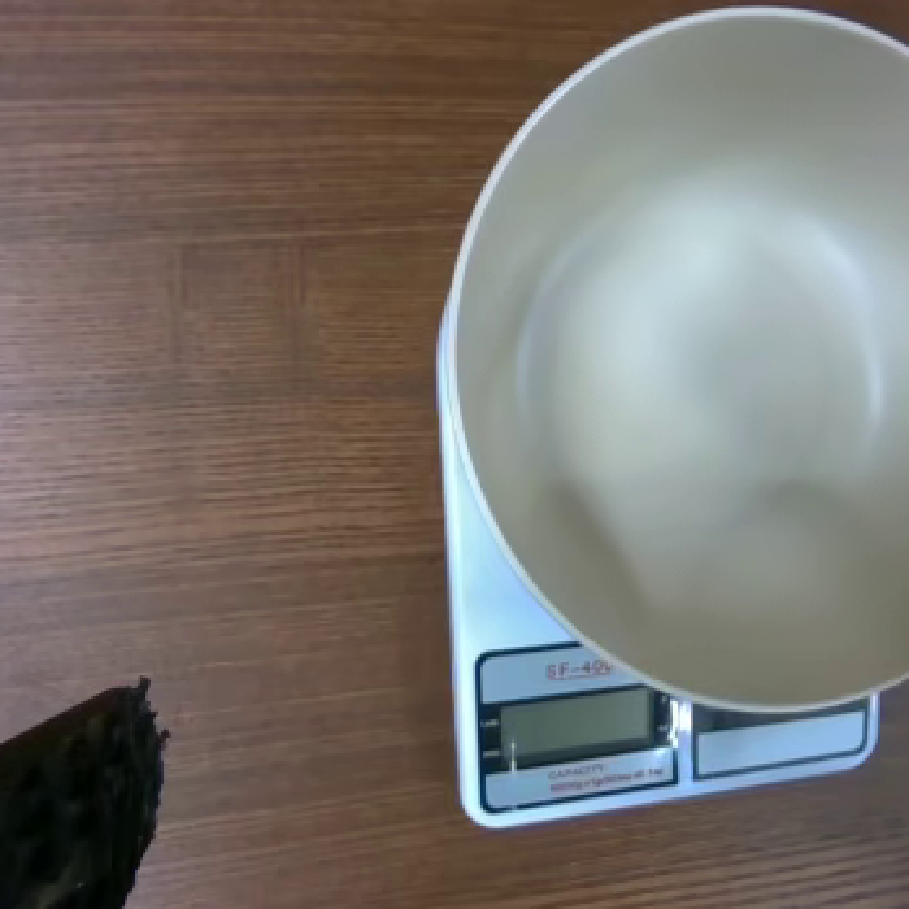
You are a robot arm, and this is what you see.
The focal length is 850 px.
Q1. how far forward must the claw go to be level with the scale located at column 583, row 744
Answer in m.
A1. 0.135

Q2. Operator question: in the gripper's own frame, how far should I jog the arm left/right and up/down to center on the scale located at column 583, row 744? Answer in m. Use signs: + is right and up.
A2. (0.004, -0.138)

